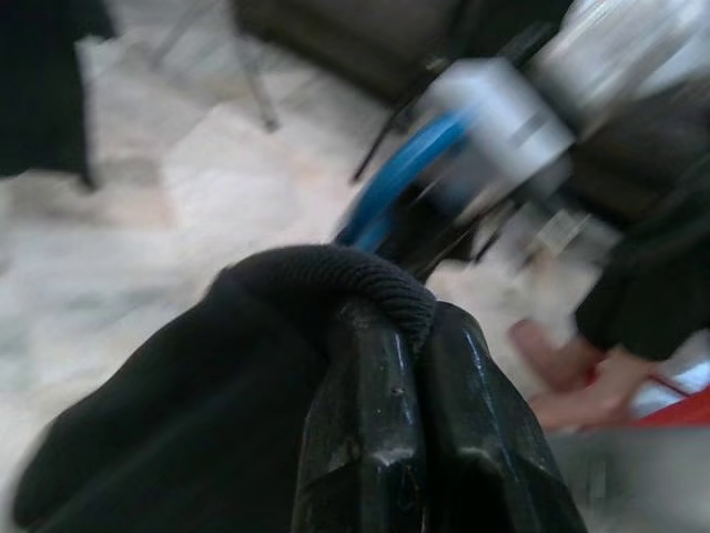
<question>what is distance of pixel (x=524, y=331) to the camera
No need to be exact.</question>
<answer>1.05 meters</answer>
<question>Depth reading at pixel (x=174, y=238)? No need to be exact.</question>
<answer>0.97 meters</answer>
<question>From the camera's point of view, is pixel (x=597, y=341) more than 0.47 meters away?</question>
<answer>yep</answer>
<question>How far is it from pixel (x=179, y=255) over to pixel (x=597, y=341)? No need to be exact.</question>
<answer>0.88 meters</answer>
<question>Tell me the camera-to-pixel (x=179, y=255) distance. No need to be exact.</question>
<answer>0.95 meters</answer>
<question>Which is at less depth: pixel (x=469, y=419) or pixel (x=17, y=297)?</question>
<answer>pixel (x=469, y=419)</answer>
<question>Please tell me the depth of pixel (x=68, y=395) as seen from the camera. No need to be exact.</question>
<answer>0.75 meters</answer>
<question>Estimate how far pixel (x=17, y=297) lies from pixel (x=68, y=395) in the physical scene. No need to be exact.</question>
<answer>0.22 meters</answer>
